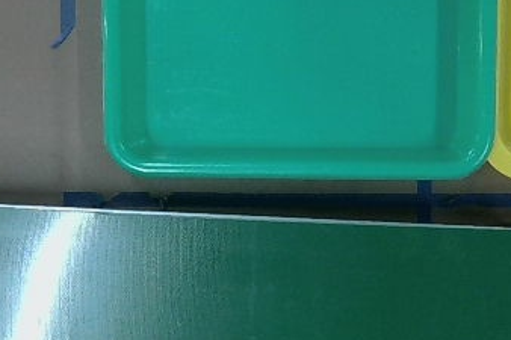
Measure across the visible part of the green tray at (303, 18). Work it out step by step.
Actual span ≈ 24.7 cm
Edge pixels: (106, 26), (495, 26)
Apparent span = 495 - 106 = 389 px
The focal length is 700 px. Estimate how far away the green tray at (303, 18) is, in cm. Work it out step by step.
Depth = focal length * actual span / apparent span = 700 * 24.7 / 389 = 44.4 cm
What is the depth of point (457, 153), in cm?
45.9
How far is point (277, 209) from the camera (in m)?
0.484
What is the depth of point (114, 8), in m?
0.450
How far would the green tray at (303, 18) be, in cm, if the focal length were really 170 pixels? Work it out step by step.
Depth = focal length * actual span / apparent span = 170 * 24.7 / 389 = 10.8 cm
